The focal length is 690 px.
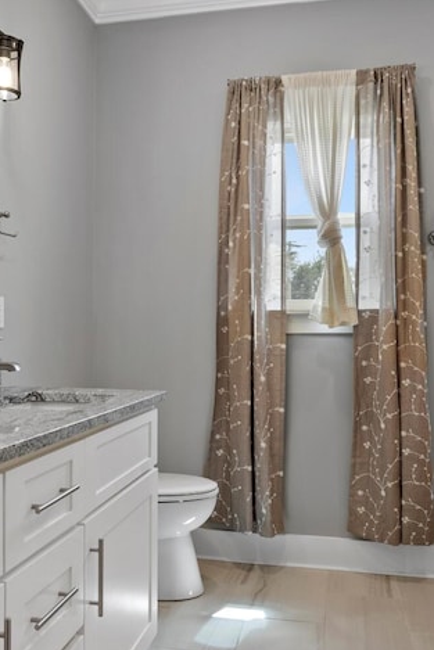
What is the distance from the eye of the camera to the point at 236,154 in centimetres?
324

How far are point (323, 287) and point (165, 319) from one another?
2.57 feet

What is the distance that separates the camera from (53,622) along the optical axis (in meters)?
1.38

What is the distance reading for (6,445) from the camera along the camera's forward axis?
1.21 metres

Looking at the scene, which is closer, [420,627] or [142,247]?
[420,627]

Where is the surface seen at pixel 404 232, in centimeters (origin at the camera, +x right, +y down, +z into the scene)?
(83, -41, 308)

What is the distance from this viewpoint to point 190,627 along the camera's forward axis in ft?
8.16

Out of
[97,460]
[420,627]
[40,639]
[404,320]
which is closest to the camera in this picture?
[40,639]

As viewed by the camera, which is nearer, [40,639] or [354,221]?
[40,639]

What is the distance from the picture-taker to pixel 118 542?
1.84 meters

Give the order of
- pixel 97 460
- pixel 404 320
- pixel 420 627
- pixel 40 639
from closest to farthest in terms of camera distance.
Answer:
pixel 40 639
pixel 97 460
pixel 420 627
pixel 404 320

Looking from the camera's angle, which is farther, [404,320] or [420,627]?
[404,320]

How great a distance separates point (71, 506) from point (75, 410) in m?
0.28

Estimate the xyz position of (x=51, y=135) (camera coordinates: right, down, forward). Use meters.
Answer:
(-0.70, -0.80, 2.93)

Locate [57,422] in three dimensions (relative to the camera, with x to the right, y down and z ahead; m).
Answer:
(-0.36, 0.22, 1.51)

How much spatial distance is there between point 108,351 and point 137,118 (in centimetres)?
116

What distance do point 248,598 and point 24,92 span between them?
2.20 metres

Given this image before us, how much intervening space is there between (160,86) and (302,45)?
2.32 feet

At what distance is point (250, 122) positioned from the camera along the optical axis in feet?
10.6

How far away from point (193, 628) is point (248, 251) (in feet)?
5.35

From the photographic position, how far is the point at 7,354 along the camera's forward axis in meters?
2.51

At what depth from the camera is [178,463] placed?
11.0ft

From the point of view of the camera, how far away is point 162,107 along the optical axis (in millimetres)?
3400
